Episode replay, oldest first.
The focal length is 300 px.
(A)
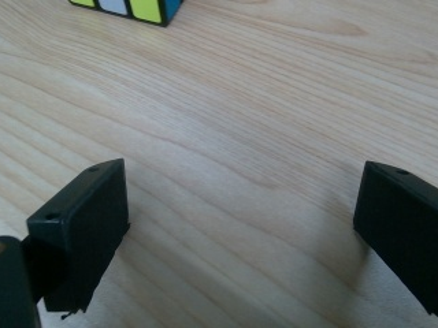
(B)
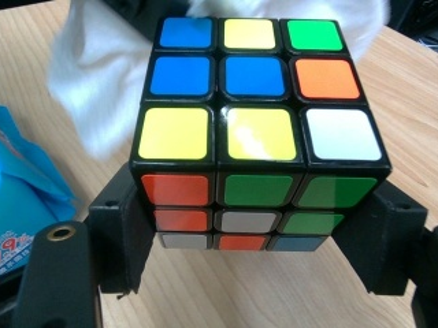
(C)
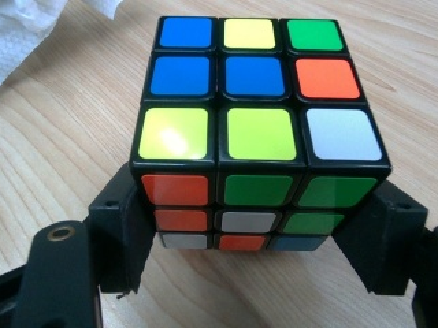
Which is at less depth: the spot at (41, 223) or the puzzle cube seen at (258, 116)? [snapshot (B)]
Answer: puzzle cube seen at (258, 116)
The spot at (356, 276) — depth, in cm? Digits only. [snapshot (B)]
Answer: 17.2
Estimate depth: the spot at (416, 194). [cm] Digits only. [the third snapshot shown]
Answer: 14.0
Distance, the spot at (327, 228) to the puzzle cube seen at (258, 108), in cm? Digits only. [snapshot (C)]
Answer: 4.0
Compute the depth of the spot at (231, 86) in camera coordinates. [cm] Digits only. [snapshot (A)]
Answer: 12.8
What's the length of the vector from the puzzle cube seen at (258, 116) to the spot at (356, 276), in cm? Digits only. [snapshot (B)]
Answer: 15.1
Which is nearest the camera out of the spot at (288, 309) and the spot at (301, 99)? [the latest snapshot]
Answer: spot at (301, 99)
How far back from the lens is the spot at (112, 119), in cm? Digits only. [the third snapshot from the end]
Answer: 12.0
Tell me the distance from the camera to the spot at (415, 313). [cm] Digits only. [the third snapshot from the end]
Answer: 9.0
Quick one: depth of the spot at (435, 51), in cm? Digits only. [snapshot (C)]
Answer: 20.3
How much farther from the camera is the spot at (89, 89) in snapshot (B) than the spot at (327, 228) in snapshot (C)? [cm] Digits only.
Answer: 3.9
